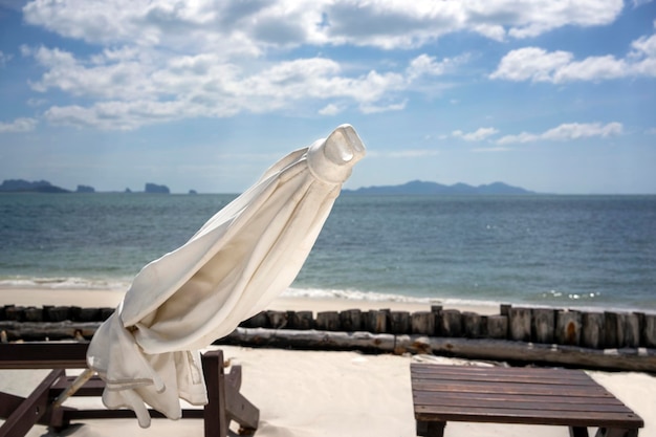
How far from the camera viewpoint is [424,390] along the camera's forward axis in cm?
384

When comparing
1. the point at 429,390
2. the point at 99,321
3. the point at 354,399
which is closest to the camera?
the point at 429,390

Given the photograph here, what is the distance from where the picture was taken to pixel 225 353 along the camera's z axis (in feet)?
22.6

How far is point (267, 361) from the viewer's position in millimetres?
6617

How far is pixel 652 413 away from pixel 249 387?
359cm

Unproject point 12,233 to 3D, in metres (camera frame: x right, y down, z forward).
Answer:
(-22.79, 1.06, 44.25)

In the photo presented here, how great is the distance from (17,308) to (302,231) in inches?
248

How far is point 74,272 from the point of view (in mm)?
23438

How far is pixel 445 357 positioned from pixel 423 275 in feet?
53.0

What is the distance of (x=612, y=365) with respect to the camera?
255 inches

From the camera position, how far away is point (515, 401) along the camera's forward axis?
3672mm

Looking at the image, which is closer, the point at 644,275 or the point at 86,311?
the point at 86,311

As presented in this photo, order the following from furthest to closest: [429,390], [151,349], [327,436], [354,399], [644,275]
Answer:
[644,275] → [354,399] → [327,436] → [429,390] → [151,349]

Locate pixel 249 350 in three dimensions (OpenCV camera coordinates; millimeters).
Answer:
(-890, 1506, 6996)

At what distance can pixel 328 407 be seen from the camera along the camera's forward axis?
5.35m

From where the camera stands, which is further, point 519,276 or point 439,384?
point 519,276

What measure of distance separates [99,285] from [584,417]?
53.6ft

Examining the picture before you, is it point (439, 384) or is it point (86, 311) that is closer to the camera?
point (439, 384)

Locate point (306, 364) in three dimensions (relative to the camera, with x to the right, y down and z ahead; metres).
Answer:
(-0.23, 1.55, 6.53)

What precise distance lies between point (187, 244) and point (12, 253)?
33.0 m

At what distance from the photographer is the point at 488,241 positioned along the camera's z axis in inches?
1500

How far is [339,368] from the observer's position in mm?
6422

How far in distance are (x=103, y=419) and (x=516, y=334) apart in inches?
172
